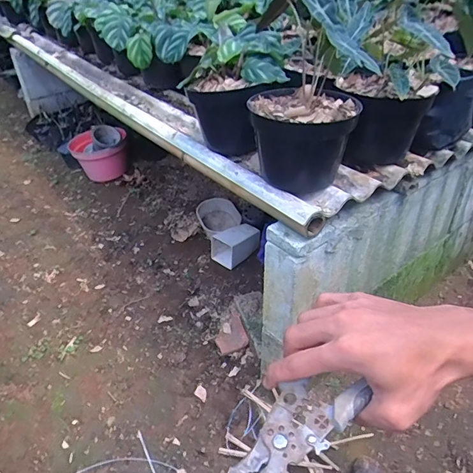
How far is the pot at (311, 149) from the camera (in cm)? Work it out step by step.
Opposite edges: (246, 106), (362, 106)
Real size ≈ 19.2 cm
Size in the image = 362 − 246 = 116 px
Focal length ≈ 410 px
Depth = focal length × real size ÷ size in the image = 410 × 19.2 ÷ 116 = 67.9 cm
